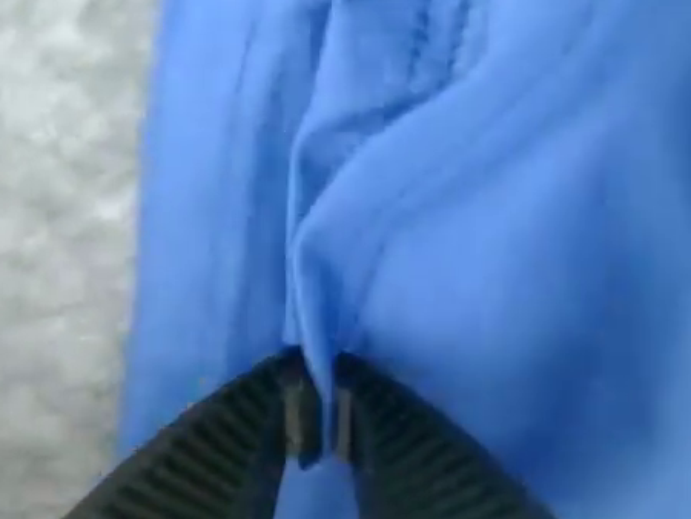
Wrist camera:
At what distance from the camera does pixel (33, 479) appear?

Close to 13.3 centimeters.

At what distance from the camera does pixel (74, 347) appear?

Close to 12.2 centimeters.

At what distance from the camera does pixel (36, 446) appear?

Close to 13.0 centimeters.

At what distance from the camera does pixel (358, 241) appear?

Close to 11.1 centimeters.

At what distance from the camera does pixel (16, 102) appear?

Close to 10.5 centimeters.

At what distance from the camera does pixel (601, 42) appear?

Close to 10.1 centimeters.

